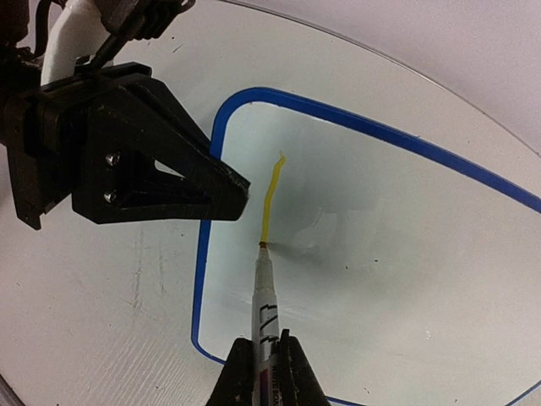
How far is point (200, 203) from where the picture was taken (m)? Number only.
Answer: 0.132
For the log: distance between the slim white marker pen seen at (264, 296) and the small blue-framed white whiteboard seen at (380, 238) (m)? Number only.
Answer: 0.060
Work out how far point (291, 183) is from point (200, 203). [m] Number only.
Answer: 0.042
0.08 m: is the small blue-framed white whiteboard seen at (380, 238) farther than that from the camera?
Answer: yes
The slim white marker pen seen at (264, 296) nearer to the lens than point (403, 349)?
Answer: yes
